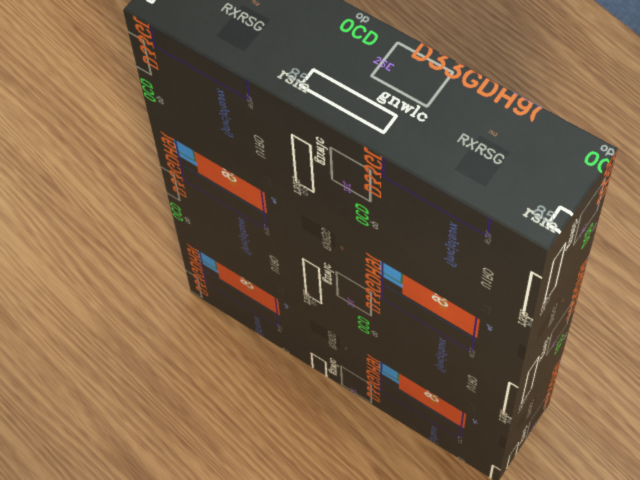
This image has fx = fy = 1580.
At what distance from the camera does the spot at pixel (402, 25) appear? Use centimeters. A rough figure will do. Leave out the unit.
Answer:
97
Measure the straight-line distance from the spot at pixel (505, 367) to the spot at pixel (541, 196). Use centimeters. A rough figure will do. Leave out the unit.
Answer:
13
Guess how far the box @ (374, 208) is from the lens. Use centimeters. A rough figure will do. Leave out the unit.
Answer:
65
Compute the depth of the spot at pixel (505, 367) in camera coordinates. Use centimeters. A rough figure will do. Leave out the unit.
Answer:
70
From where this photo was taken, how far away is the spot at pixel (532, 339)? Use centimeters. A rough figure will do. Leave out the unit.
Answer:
68
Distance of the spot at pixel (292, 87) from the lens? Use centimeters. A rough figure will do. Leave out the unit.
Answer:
63
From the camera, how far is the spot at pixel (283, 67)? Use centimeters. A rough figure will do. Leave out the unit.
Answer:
63
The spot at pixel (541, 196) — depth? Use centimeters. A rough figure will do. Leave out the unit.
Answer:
60
